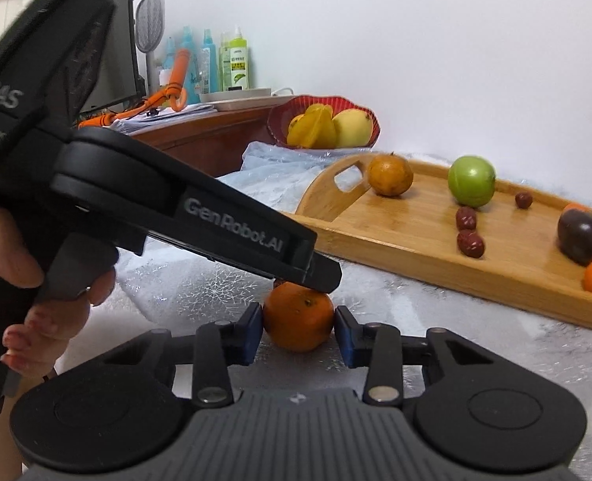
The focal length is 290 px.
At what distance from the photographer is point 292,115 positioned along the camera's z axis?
22.67 inches

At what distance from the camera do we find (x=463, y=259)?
180 mm

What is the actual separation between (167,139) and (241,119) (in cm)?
17.2

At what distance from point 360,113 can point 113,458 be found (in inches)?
21.00

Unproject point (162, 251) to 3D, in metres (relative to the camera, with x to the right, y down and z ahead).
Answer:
(-0.136, 0.012, 0.277)

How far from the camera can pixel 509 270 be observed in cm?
16.3

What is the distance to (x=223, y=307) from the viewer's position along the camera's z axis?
0.662 ft

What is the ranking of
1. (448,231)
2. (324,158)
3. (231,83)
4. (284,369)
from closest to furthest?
(284,369) < (448,231) < (324,158) < (231,83)

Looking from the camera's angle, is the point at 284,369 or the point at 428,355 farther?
the point at 284,369

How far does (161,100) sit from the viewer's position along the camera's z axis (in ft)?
1.831

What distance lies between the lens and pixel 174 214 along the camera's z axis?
0.249ft

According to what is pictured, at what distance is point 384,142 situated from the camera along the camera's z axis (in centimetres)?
70.5

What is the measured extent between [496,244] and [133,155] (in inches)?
11.08

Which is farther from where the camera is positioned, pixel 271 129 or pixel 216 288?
pixel 271 129

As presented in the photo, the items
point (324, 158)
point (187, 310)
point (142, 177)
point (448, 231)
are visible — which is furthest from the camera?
point (324, 158)

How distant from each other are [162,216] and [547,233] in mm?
354

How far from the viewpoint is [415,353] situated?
0.285 feet

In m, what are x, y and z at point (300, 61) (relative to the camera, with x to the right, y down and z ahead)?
(0.012, -0.503, 0.719)

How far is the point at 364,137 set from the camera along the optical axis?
1.594 ft

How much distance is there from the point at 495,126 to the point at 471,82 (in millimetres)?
117

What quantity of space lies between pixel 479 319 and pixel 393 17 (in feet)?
2.325

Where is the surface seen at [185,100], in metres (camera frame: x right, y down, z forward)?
(-0.241, -0.304, 0.555)

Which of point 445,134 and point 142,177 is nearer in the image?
point 142,177
